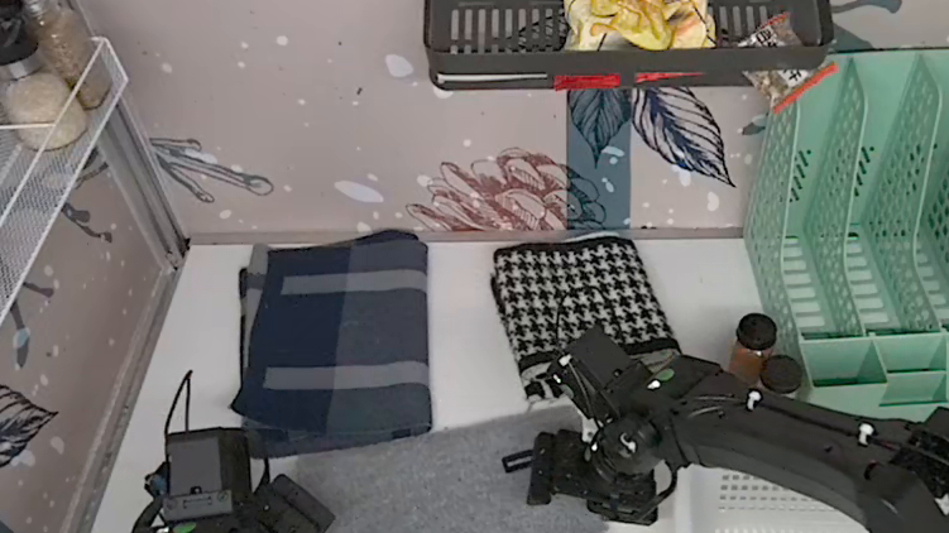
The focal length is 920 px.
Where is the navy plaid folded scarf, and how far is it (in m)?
(343, 322), 1.118 m
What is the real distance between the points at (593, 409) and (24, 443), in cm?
61.8
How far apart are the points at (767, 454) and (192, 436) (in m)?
0.43
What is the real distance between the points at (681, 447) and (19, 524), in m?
0.71
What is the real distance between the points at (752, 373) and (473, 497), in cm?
33.0
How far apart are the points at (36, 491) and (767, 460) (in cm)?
79.8
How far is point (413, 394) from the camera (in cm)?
105.4
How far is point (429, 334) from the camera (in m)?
1.12
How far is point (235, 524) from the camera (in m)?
0.66
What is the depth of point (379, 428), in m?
1.04
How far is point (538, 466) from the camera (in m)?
0.87
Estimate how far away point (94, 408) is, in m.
1.12
